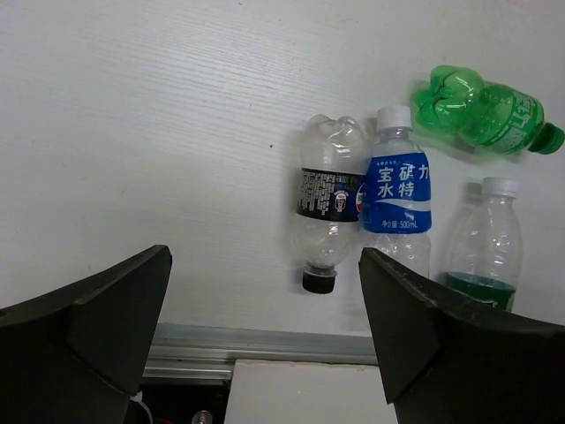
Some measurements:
Operator: If I'm looking through this camera, how far away is the dark-labelled bottle at (331,205)? Use a full sentence.
Robot: From where the picture was taken, the dark-labelled bottle at (331,205) is about 28.3 centimetres away.
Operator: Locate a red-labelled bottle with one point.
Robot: I can't tell, because I don't see any red-labelled bottle.
Operator: depth of the spot at (160,155)
Use a full sentence.
Robot: The distance from the camera to the spot at (160,155) is 29.7 centimetres.
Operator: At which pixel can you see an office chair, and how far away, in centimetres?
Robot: I can't find the office chair in this picture.
